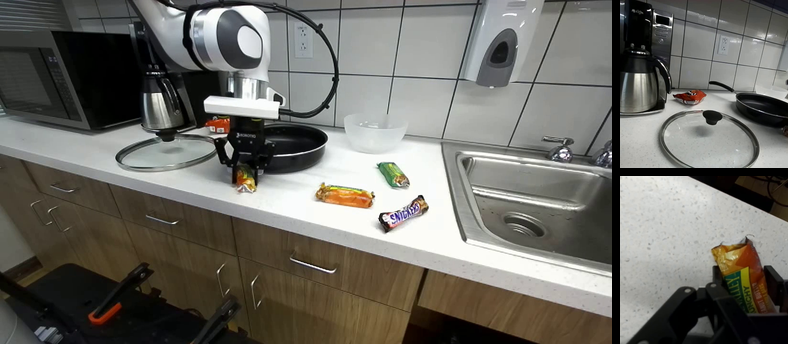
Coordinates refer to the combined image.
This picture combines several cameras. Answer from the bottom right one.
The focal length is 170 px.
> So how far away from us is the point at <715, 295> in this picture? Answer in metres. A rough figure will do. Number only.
0.11
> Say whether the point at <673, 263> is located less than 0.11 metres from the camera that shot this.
no
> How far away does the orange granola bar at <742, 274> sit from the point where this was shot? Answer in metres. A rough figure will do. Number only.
0.15
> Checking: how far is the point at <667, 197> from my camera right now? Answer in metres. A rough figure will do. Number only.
0.16
